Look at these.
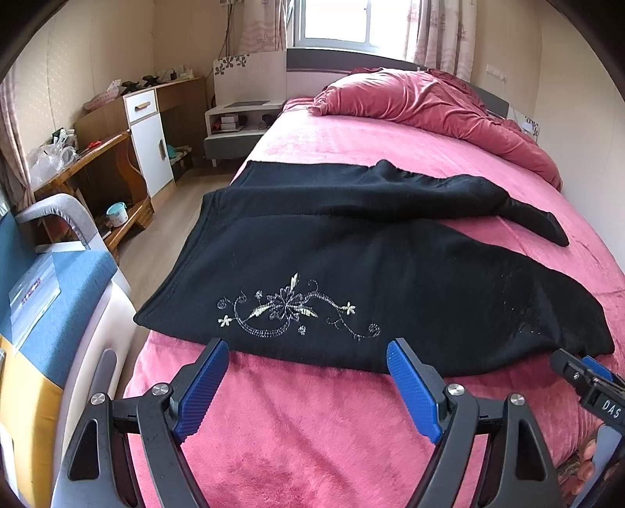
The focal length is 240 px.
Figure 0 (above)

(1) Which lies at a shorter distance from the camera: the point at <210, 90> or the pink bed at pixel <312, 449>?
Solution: The pink bed at pixel <312, 449>
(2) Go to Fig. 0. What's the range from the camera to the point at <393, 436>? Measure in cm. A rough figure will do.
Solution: 16 centimetres
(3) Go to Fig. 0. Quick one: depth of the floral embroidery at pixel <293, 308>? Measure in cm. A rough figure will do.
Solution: 23 centimetres
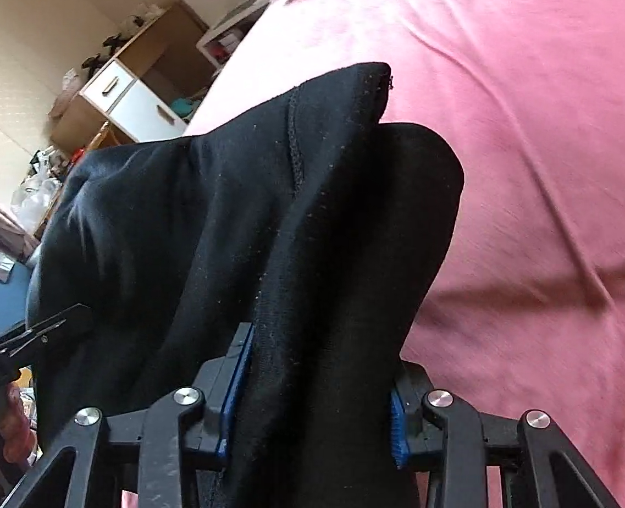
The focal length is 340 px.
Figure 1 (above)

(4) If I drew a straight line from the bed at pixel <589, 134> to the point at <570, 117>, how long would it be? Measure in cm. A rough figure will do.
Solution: 2 centimetres
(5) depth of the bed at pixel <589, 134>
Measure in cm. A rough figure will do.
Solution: 16 centimetres
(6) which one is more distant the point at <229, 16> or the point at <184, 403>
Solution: The point at <229, 16>
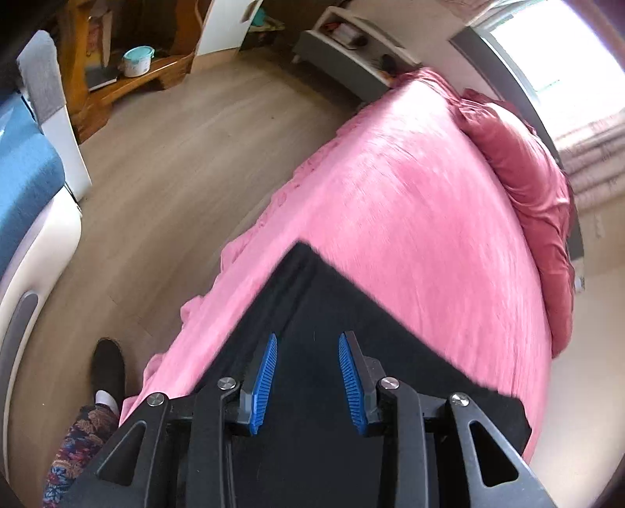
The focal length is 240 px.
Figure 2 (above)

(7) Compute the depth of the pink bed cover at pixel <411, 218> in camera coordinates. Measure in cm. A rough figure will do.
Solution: 25 centimetres
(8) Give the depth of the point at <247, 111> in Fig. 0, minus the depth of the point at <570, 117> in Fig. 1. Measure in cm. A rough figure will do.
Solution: 125 centimetres
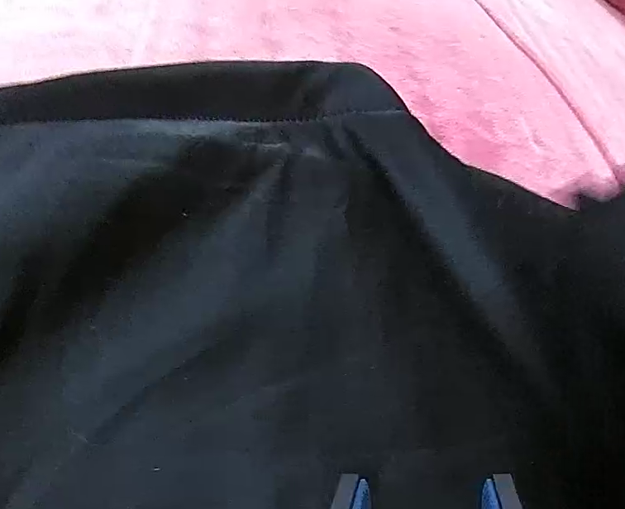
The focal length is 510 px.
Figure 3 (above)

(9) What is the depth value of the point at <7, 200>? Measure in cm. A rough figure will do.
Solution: 17 centimetres
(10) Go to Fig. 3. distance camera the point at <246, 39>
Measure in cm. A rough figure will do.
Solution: 28 centimetres
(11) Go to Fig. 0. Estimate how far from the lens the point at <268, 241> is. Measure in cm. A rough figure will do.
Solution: 29 centimetres
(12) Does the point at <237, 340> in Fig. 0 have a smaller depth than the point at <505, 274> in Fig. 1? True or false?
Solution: False
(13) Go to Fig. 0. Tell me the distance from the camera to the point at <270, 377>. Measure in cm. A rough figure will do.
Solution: 20 centimetres
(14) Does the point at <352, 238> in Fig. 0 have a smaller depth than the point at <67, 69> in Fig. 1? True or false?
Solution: True
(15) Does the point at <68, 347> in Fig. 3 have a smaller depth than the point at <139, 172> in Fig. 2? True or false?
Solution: True
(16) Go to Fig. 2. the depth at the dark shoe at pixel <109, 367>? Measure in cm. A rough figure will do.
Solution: 34 centimetres
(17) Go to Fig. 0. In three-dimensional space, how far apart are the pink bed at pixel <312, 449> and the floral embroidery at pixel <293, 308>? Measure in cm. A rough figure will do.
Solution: 13 centimetres
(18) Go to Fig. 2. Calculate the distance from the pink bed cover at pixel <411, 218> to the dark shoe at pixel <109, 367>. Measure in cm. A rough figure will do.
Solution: 59 centimetres
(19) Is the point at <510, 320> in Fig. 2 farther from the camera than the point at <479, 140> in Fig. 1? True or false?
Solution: True
